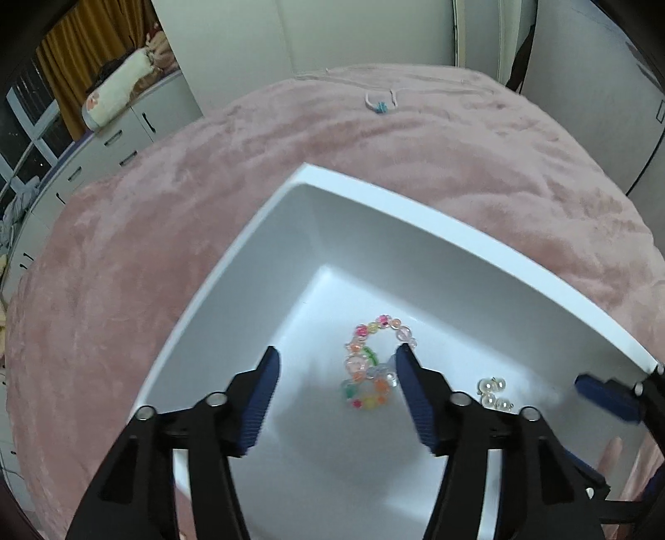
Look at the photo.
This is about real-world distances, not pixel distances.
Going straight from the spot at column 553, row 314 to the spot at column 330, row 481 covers 7.3 in.
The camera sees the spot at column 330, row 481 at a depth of 6.0 in.
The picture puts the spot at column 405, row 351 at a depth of 4.1 in.
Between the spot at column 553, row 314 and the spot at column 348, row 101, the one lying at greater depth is the spot at column 348, row 101.
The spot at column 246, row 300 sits 5.7 in from the camera.
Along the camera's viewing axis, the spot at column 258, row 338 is 7.0 in out.
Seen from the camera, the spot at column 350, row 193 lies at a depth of 5.0 in.
